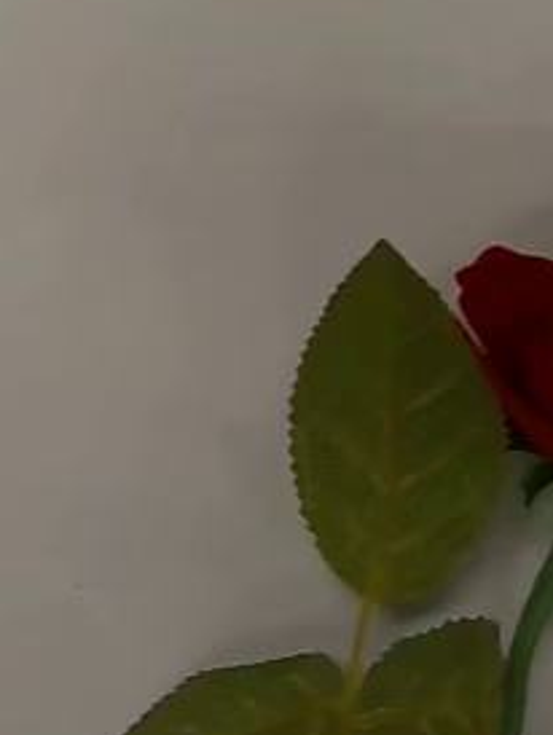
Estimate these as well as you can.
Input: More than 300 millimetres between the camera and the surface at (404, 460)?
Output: No.
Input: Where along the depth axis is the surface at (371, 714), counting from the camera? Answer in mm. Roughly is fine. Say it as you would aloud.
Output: Two hundred thirty-five millimetres.
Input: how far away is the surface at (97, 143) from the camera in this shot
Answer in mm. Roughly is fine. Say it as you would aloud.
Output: Two hundred thirty-nine millimetres.
